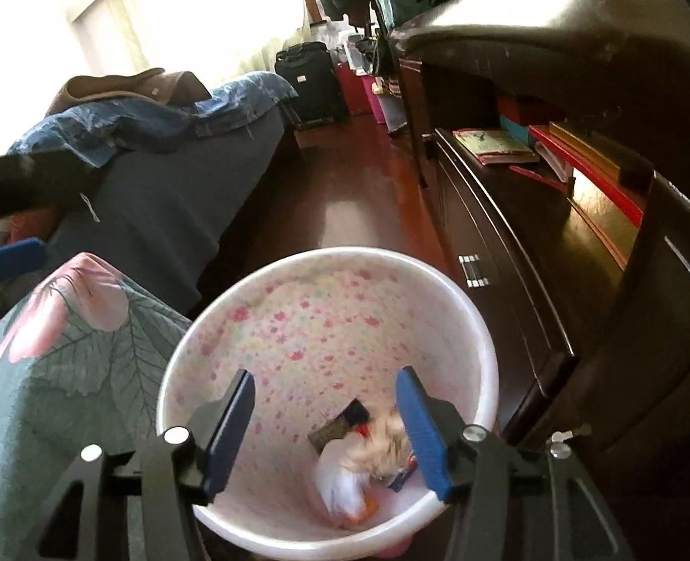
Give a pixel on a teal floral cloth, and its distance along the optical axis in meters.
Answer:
(74, 364), 0.164 meters

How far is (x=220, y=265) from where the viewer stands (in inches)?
38.19

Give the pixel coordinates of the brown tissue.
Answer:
[389,439]

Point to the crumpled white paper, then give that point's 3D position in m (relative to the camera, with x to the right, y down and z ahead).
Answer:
(337, 483), at (-0.005, 0.209, 0.270)

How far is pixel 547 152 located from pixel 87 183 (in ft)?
2.73

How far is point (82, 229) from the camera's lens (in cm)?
41.7

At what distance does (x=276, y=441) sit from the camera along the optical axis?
0.950 feet

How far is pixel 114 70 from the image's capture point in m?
1.98

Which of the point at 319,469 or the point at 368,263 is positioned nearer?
the point at 368,263

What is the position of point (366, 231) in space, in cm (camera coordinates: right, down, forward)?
(7.6, -17.1, 107.8)

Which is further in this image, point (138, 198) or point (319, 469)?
point (138, 198)

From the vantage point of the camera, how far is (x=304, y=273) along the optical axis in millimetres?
259

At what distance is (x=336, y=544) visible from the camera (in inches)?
3.82

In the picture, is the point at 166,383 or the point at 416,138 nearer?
the point at 166,383

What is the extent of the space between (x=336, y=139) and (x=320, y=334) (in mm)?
1976

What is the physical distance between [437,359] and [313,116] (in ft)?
8.16

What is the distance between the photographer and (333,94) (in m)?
2.18

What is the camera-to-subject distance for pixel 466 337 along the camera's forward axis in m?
0.17

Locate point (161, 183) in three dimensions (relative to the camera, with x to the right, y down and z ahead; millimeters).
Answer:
(-457, -250, 654)

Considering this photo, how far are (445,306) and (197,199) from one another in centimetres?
83.4
